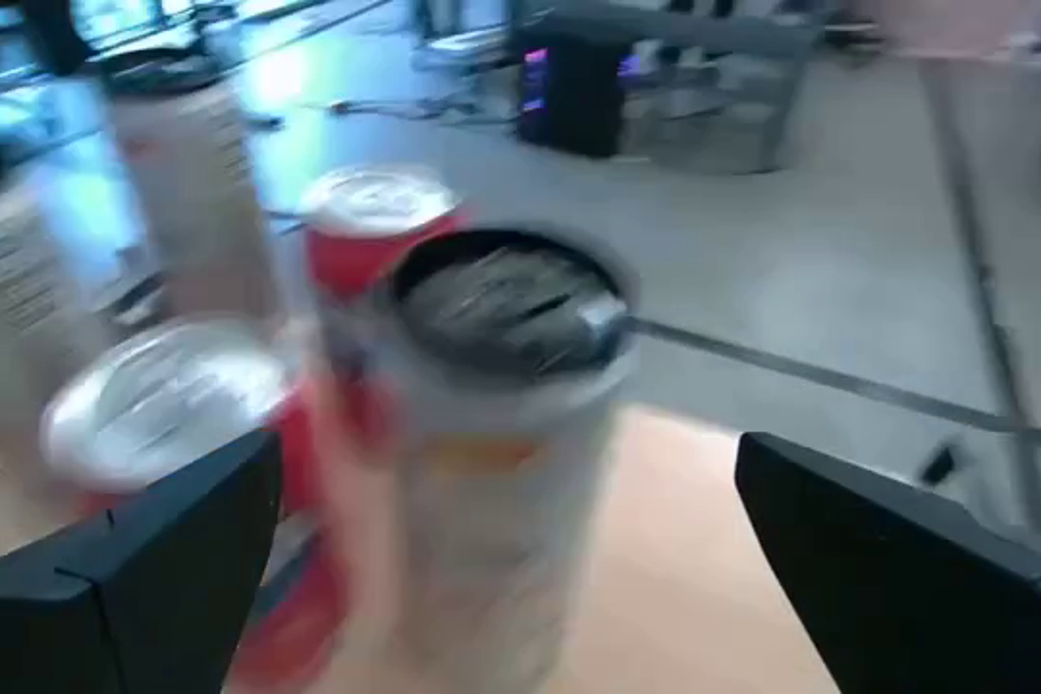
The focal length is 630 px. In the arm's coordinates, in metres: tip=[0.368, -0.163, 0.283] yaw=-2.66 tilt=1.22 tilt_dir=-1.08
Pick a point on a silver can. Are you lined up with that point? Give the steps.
Silver can: pixel (174, 105)
Going straight down, the gripper lands at: (525, 453)
Offset right in the image ≈ -0.113 m
Offset up in the image ≈ 0.151 m
Image right, in the arm's axes = (cos(yaw), sin(yaw)) = (cos(-2.66), sin(-2.66)) = (-0.886, -0.463)
Image up, in the arm's axes = (-sin(yaw), cos(yaw)) = (0.463, -0.886)
Move = offset right * image right + offset up * image up = -0.113 * (-0.886, -0.463) + 0.151 * (0.463, -0.886) = (0.170, -0.081) m
New position = tip + move = (0.368, -0.163) + (0.170, -0.081) = (0.538, -0.244) m
Length of the move = sqrt(0.170^2 + (-0.081)^2) = 0.188 m
Lined up (within 0.02 m)? 0.188 >= 0.02, so no
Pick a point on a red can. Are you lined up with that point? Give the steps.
Red can: pixel (187, 386)
Going straight down, the gripper lands at: (525, 453)
Offset right in the image ≈ -0.081 m
Offset up in the image ≈ 0.041 m
Image right, in the arm's axes = (cos(yaw), sin(yaw)) = (cos(-2.66), sin(-2.66)) = (-0.886, -0.463)
Image up, in the arm's axes = (-sin(yaw), cos(yaw)) = (0.463, -0.886)
Move = offset right * image right + offset up * image up = -0.081 * (-0.886, -0.463) + 0.041 * (0.463, -0.886) = (0.091, 0.001) m
New position = tip + move = (0.368, -0.163) + (0.091, 0.001) = (0.459, -0.162) m
Length of the move = sqrt(0.091^2 + 0.001^2) = 0.091 m
Lined up (within 0.02 m)? 0.091 >= 0.02, so no
